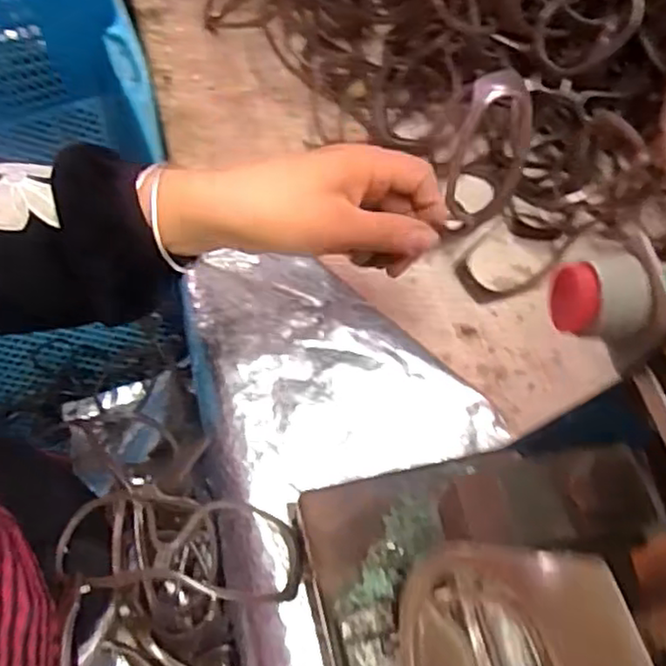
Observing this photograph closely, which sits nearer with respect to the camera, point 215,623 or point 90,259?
point 90,259

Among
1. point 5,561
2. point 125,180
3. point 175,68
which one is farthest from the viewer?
point 175,68

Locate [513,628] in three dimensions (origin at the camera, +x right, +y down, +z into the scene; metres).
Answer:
(0.057, 0.094, 0.214)

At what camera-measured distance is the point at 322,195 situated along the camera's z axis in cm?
35.5

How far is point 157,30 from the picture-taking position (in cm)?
60.8

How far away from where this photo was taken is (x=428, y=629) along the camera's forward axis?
0.14m

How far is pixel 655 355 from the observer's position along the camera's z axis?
17.9 centimetres

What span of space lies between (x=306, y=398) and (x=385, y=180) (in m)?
0.15

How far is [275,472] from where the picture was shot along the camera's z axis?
426mm

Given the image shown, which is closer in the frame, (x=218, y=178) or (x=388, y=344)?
(x=218, y=178)

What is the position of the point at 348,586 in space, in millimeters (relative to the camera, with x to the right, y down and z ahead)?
(8, 134, 355)

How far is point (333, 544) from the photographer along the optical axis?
36.7 cm

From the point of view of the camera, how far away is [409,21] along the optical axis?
1.769 feet

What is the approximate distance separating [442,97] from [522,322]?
20.1 centimetres

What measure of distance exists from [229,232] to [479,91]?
0.15m

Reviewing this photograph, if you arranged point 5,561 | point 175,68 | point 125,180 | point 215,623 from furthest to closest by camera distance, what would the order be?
point 175,68
point 215,623
point 125,180
point 5,561

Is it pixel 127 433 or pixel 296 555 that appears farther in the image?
pixel 127 433

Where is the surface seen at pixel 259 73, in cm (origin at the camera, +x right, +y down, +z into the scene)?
(-6.4, -22.6, 59.8)

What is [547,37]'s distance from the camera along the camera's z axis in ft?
1.64

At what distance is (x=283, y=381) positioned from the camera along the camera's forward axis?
1.483 feet

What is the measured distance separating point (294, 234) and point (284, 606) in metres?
0.21

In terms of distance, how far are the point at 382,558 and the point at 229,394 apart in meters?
0.15

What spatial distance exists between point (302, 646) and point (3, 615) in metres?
0.16
